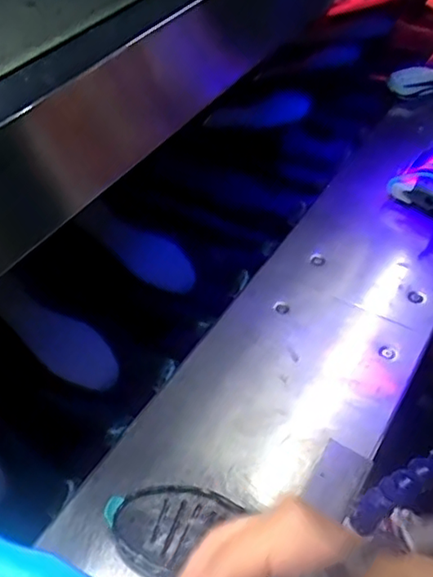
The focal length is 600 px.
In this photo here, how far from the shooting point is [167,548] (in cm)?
56.7

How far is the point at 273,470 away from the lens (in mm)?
628

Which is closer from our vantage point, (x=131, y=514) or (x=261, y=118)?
(x=131, y=514)

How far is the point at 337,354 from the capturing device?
0.756m

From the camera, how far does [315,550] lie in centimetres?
27.2

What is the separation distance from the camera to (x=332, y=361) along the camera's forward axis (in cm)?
74.8

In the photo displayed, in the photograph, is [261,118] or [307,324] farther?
[261,118]

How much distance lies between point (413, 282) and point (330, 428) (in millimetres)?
286

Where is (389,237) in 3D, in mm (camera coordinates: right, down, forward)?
(291, -87, 1026)

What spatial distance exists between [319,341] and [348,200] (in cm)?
34.6

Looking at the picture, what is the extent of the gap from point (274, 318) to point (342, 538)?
0.526 metres

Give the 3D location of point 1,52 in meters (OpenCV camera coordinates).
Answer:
(-0.156, -0.171, 0.417)

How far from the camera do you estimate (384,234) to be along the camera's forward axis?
40.42 inches

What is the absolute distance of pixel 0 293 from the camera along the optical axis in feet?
2.560

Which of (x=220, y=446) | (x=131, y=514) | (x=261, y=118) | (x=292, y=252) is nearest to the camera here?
(x=131, y=514)

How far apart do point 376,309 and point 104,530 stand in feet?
1.458

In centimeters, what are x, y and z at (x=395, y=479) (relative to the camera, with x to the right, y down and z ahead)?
(15.1, 16.1, 52.9)

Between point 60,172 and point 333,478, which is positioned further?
point 60,172

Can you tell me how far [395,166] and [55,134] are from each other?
0.553m

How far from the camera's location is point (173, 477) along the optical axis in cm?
64.5

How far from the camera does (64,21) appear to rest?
45.0 cm

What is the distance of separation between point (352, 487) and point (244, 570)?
387 millimetres

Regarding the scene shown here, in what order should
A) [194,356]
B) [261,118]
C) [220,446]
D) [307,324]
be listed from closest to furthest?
[220,446], [194,356], [307,324], [261,118]
